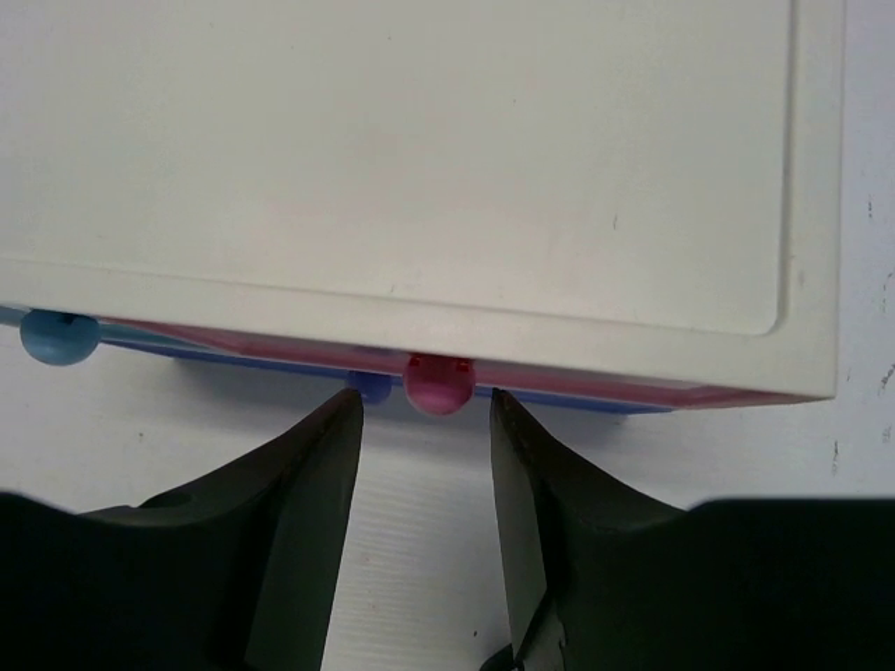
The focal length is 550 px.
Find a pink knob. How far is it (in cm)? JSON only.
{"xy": [438, 382], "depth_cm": 14.0}
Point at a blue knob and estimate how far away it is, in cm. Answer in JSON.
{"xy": [59, 336], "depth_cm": 15.1}
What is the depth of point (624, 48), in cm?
11.1
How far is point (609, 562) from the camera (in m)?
0.047
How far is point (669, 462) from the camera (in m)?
0.249
